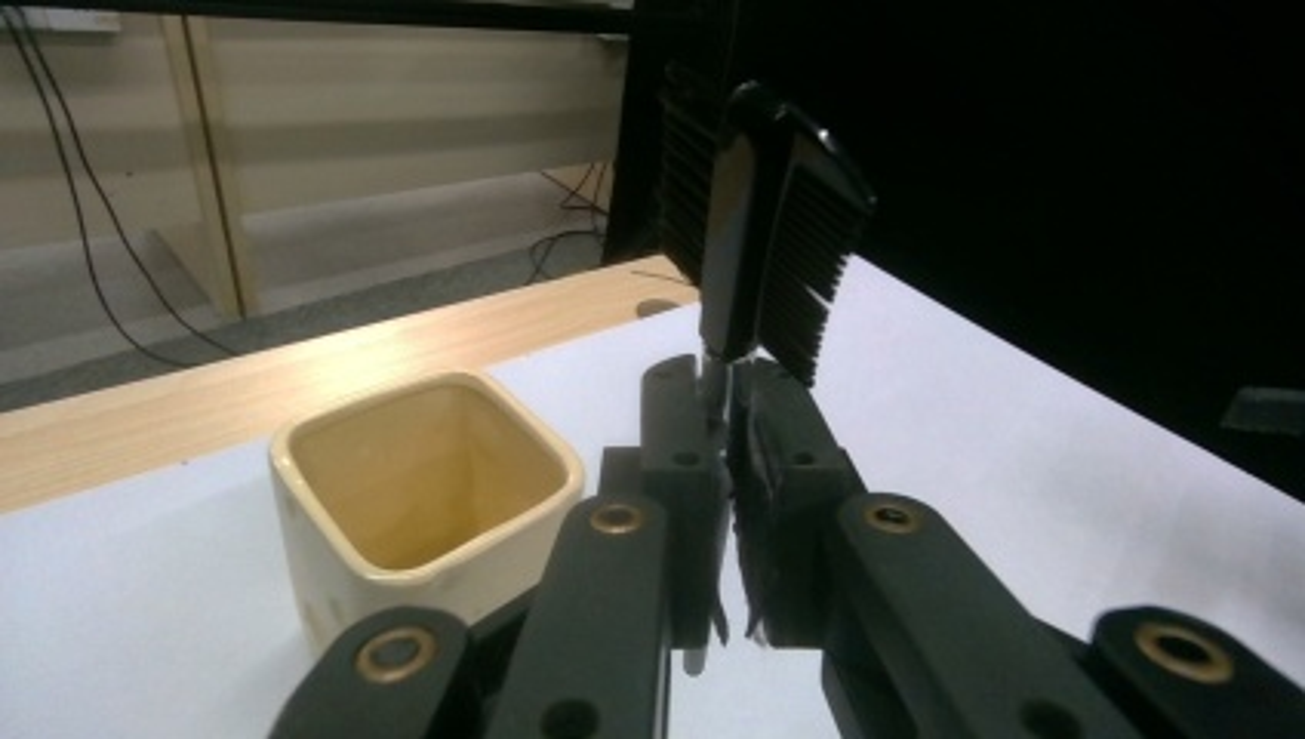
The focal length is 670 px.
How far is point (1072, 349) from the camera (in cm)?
106.9
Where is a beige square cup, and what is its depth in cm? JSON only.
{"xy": [429, 481], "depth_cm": 27.2}
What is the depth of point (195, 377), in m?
0.398
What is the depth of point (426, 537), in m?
0.285
